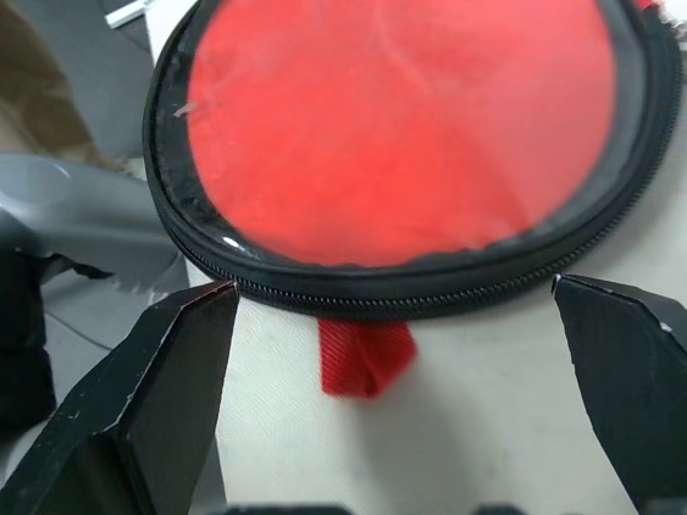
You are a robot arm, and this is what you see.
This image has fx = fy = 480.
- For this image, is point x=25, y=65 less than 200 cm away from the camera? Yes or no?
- yes
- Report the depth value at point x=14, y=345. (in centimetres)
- 28.6 cm
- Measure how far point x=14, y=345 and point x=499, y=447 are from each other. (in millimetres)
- 288 mm
